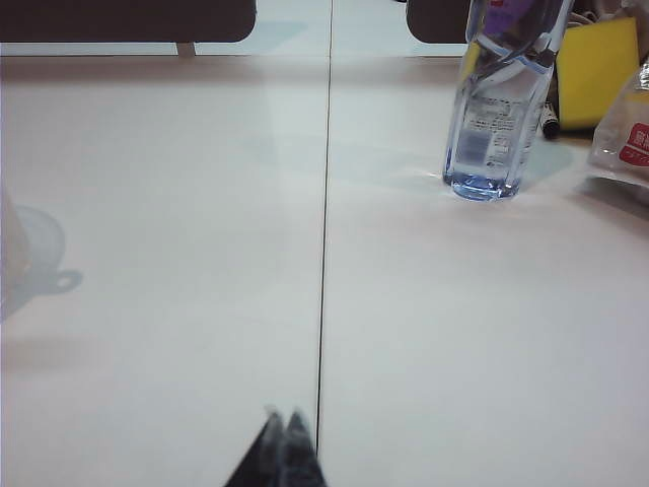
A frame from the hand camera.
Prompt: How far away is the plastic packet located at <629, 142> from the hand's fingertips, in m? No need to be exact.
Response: About 0.36 metres

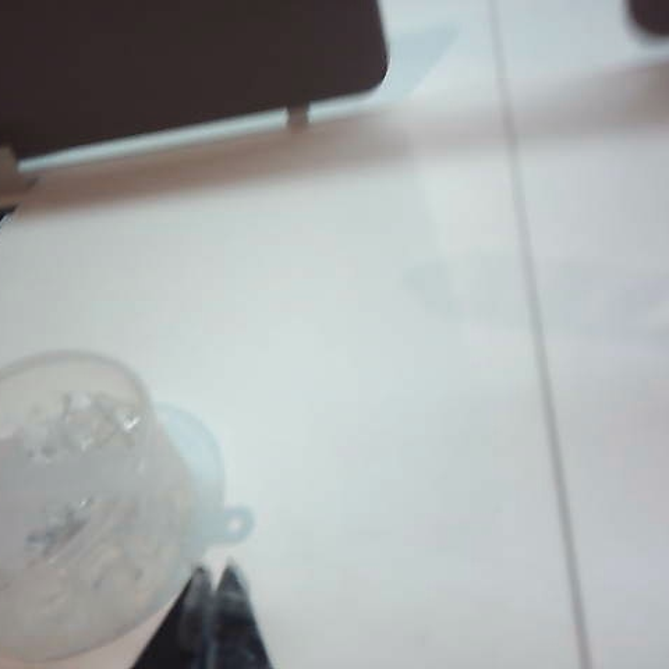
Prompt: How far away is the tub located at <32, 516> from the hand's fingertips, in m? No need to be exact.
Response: About 0.26 metres

